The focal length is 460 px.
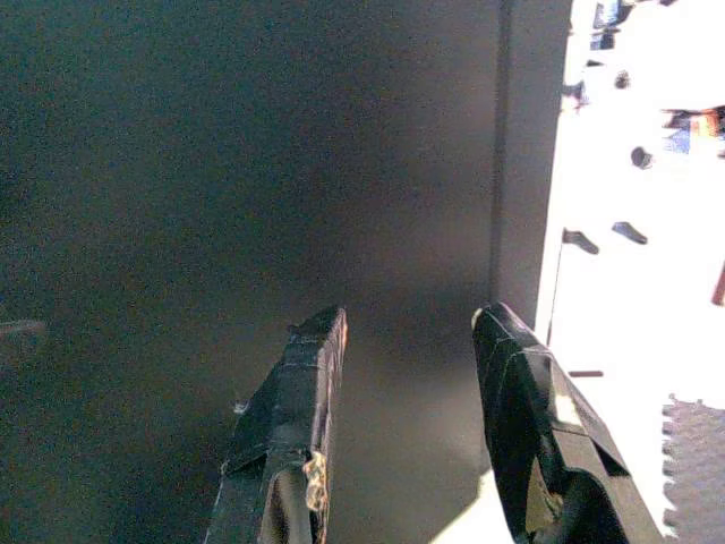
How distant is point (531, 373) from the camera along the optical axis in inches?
2.89

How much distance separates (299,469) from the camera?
0.063 m

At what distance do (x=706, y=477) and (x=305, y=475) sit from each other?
3.511ft

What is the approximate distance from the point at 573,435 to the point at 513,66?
0.576 m

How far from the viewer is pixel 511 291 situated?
776 mm

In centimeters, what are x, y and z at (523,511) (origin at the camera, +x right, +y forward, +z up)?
(2.4, 6.9, -3.7)

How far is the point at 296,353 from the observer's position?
8.3 cm

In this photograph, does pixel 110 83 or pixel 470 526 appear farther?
pixel 470 526

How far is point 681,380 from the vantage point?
3.461ft

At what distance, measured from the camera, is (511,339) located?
0.082 metres

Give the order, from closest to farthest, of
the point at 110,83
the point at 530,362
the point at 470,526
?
1. the point at 530,362
2. the point at 110,83
3. the point at 470,526

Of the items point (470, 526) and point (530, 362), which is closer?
point (530, 362)

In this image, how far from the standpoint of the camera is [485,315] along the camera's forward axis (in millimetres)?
98

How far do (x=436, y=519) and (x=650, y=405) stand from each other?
526mm

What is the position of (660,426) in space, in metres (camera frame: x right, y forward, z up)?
(0.606, 0.943, -0.330)

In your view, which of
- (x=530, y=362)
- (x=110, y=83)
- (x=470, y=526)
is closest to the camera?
(x=530, y=362)

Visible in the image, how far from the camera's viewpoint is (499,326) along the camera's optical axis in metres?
0.088

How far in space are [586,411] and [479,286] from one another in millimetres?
644

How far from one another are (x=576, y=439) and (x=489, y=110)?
54.3 cm

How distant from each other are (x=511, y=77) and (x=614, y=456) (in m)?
0.575

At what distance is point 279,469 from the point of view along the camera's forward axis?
0.062 m

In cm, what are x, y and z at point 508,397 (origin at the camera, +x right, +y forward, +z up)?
(2.4, 7.8, -2.2)
